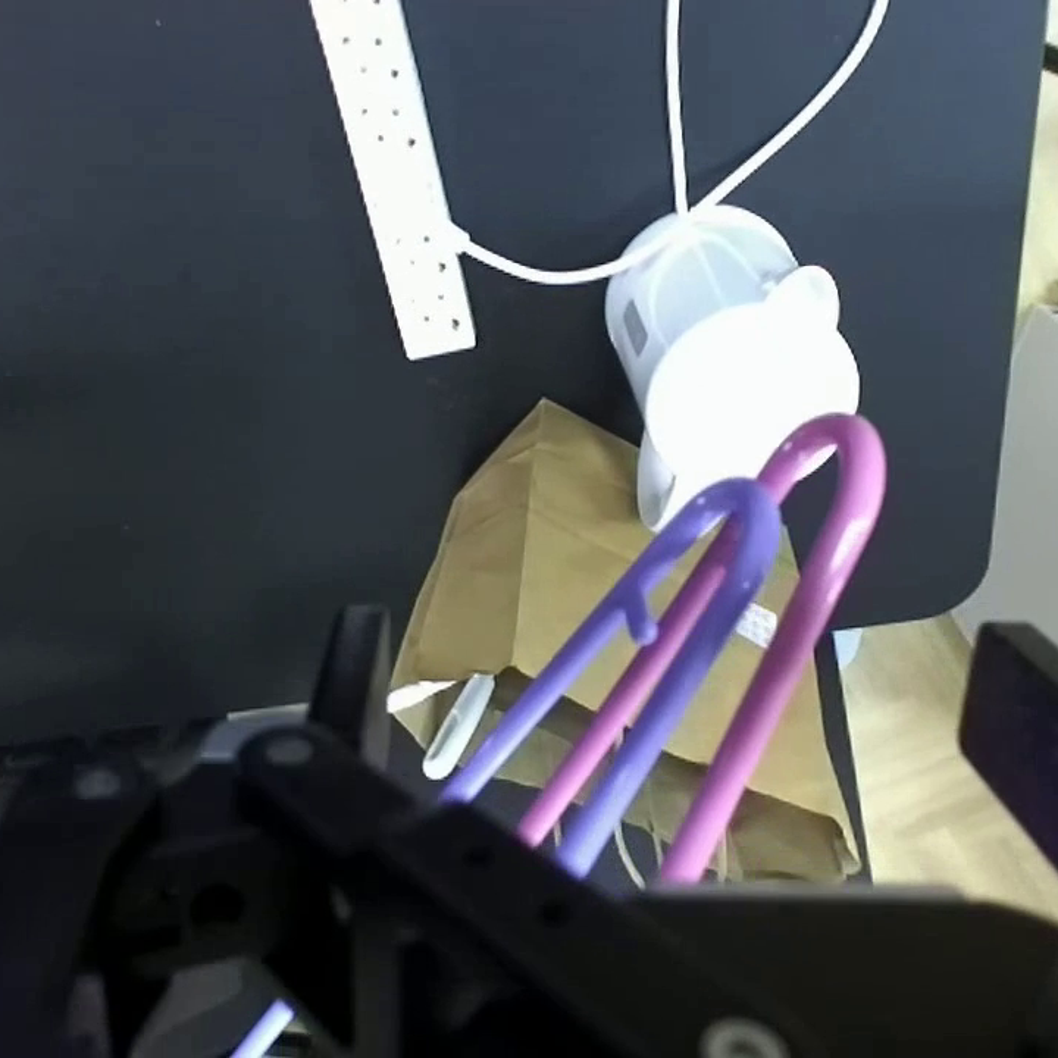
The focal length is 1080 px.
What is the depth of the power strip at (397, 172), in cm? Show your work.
True size ~ 5.4 cm
Opposite edges: (359, 182), (436, 162)
Size in pixels = sqrt((436 - 359)**2 + (182 - 162)**2) = 80 px
Depth = focal length * true size / size in pixels = 1080 * 5.4 / 80 = 72.9 cm
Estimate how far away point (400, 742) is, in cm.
96.0
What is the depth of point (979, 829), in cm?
212.1
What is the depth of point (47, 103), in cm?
70.1
